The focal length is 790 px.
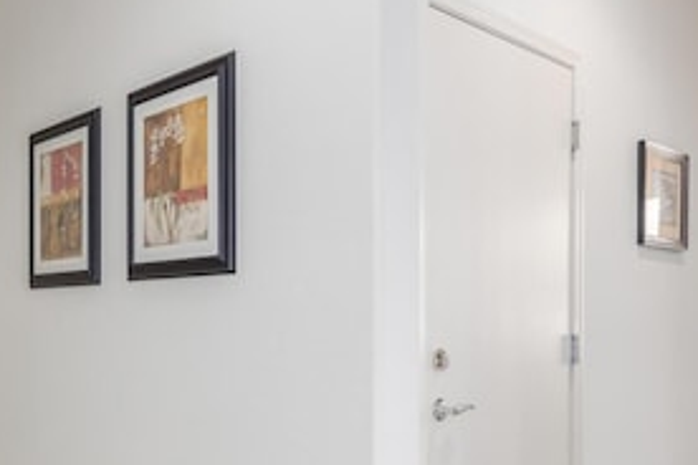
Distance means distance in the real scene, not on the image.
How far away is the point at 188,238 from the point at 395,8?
31.0 inches

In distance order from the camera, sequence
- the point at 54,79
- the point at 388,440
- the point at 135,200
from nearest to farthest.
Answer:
1. the point at 388,440
2. the point at 135,200
3. the point at 54,79

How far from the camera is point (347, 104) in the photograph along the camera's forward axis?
184 centimetres

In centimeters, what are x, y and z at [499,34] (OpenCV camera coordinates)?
(42, -59, 261)

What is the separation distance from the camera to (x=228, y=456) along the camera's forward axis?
6.64 feet

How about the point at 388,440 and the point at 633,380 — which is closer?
the point at 388,440

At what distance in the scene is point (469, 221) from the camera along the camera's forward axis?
7.88 ft

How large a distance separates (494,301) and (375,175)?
87 centimetres

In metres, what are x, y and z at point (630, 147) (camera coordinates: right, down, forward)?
(1.02, -0.30, 3.36)

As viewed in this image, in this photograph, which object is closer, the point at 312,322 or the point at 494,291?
the point at 312,322

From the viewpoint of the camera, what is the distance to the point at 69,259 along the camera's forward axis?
2.61m

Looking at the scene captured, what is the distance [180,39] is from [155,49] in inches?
5.1

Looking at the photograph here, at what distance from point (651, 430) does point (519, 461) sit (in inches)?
40.1

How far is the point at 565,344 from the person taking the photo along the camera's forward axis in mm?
2862

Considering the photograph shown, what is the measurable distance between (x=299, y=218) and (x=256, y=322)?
291 mm

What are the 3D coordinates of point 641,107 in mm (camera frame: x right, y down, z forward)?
(1081, -468, 3460)

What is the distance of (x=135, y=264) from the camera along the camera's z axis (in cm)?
232

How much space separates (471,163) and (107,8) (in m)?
1.26

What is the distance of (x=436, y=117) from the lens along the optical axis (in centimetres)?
231

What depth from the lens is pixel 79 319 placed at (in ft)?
8.42

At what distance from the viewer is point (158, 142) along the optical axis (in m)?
2.28

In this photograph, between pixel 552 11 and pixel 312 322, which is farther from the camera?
pixel 552 11

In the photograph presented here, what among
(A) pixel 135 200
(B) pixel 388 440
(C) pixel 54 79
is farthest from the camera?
(C) pixel 54 79
